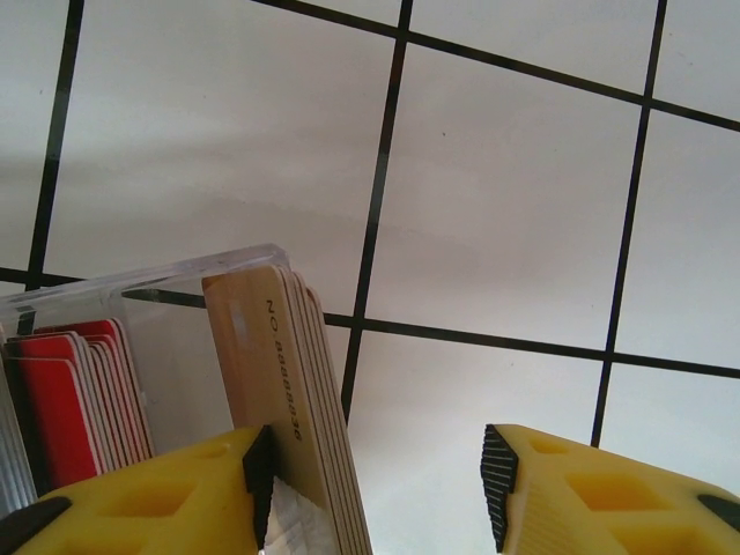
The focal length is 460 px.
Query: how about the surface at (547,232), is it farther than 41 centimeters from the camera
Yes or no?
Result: No
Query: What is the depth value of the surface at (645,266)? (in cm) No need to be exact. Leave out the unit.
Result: 18
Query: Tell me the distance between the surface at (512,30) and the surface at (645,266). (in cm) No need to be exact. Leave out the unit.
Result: 10
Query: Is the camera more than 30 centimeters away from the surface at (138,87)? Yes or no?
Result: No
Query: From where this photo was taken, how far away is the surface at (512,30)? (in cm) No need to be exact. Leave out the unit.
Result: 16
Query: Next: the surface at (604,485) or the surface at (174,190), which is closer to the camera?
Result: surface at (604,485)
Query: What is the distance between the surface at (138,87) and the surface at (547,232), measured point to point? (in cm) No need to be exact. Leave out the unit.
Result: 15
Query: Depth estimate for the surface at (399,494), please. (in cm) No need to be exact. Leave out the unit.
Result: 16
